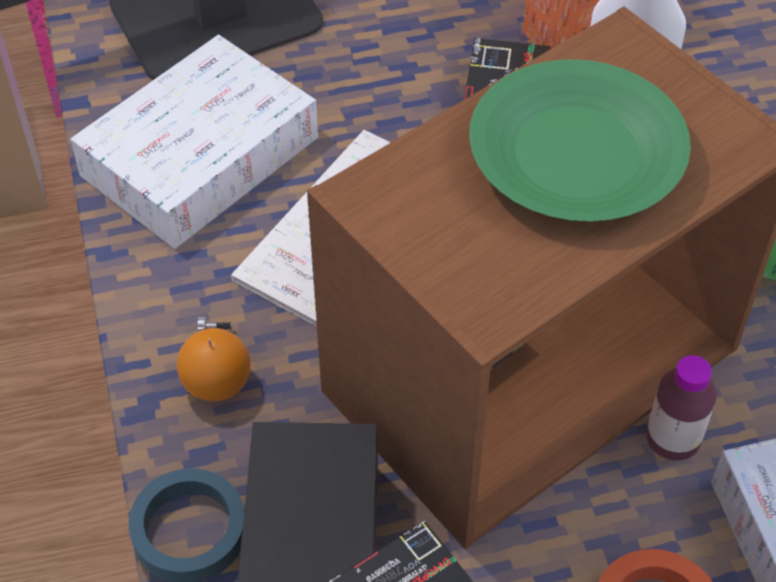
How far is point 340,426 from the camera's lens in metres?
1.237

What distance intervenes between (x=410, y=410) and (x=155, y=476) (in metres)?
0.269

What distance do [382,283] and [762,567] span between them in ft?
1.389

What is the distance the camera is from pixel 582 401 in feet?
4.381

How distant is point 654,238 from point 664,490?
0.302m

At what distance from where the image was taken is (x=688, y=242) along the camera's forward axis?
1.340 meters

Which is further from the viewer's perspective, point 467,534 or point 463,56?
point 463,56

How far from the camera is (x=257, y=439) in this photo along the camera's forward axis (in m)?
1.229

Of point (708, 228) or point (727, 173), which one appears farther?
point (708, 228)

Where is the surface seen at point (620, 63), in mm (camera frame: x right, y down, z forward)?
(199, -195, 1206)

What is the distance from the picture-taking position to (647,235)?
1092 millimetres

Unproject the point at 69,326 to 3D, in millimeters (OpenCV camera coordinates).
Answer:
(-558, 62, 2466)

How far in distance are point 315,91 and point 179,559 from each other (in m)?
0.601

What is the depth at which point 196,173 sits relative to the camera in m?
1.442

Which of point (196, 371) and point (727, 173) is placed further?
point (196, 371)

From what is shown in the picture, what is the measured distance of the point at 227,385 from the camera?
4.293ft

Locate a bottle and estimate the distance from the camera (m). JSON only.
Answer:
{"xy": [682, 409], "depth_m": 1.243}

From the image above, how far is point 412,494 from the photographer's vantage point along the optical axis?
128.6 cm
